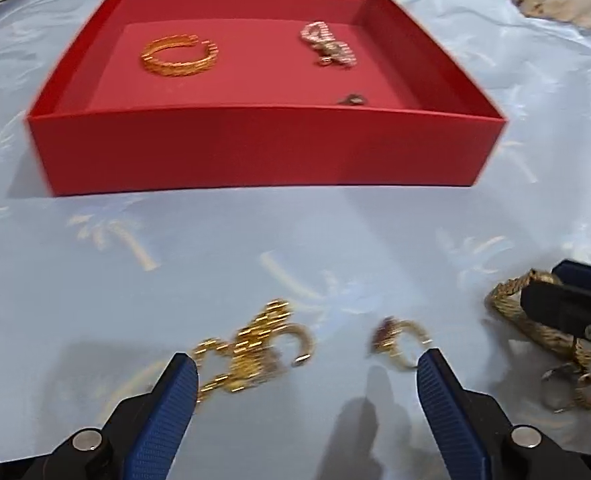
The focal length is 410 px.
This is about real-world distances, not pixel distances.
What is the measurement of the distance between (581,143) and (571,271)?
206 mm

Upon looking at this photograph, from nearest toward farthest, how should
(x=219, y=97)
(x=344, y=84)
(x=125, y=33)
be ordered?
(x=219, y=97), (x=344, y=84), (x=125, y=33)

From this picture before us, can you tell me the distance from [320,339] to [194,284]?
55mm

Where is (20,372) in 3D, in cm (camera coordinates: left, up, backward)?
(10.5, -5.0, -12.5)

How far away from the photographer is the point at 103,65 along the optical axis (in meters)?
0.266

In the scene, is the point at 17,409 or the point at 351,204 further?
the point at 351,204

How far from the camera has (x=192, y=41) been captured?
0.301 meters

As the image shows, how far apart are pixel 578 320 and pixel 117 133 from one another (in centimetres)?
20.0

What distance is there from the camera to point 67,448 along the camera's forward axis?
0.218 feet

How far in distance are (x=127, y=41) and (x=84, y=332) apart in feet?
0.886

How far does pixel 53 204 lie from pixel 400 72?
0.269 m

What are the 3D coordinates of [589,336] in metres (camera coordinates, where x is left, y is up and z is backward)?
(-0.103, -0.033, -0.115)

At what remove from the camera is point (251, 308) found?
16.0cm

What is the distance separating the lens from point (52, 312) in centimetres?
14.5

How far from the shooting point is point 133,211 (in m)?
0.185

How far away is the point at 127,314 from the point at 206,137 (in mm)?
83

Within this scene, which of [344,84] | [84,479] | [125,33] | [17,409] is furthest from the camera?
[125,33]

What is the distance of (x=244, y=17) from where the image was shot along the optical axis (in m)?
0.348

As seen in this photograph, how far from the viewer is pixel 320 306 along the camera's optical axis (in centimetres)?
16.4

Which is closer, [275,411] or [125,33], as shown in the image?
[275,411]

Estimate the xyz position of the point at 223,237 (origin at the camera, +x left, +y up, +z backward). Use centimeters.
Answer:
(3.2, 0.1, -18.2)

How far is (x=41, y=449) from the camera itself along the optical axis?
109mm
